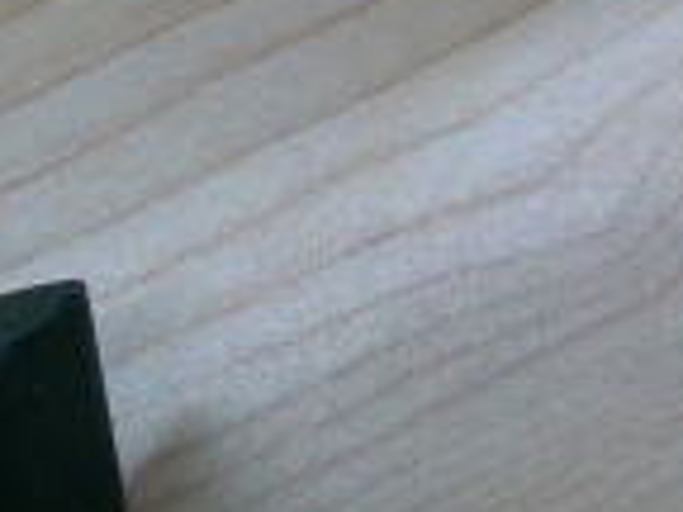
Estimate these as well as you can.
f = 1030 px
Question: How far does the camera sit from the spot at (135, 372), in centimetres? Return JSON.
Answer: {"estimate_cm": 10}

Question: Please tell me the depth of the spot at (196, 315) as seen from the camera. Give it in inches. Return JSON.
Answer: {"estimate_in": 4}

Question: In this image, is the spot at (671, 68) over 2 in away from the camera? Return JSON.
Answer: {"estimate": true}

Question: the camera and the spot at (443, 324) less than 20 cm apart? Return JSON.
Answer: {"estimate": true}

